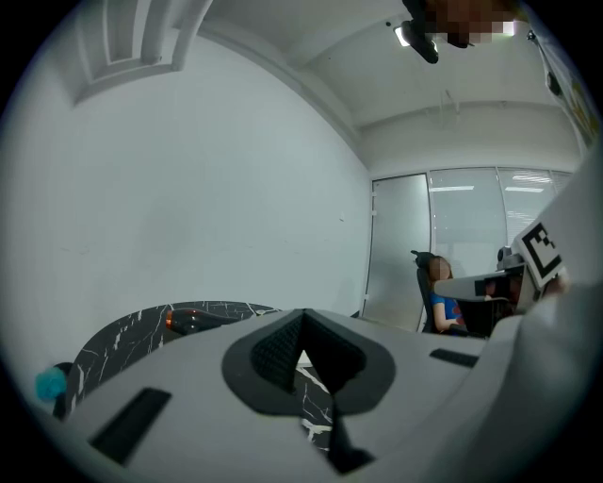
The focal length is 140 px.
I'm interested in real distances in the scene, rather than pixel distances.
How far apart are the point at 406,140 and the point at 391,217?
1.327 metres

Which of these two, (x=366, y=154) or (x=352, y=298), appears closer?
(x=352, y=298)

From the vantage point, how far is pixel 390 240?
186.3 cm

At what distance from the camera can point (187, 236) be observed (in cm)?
57.5

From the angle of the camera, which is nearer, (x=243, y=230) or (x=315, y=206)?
(x=243, y=230)

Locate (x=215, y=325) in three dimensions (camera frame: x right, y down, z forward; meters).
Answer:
(-0.268, 0.262, 0.367)

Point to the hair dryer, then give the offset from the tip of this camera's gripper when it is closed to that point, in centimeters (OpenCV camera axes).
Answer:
(187,319), offset (-33.8, 17.2, 21.0)

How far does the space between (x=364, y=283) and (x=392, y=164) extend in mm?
1914

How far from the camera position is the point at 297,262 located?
1084 millimetres

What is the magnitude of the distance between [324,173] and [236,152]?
0.865 metres

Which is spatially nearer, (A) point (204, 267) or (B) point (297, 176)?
(A) point (204, 267)

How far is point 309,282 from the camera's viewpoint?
1.185 meters

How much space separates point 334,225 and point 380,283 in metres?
1.213

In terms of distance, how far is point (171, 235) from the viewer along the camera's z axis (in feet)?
1.719

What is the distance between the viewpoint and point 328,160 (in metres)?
1.355

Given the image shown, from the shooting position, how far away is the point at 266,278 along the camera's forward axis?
894 millimetres

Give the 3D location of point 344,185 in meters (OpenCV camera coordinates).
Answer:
(0.509, -0.669, 1.568)

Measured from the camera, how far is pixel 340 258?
59.64 inches
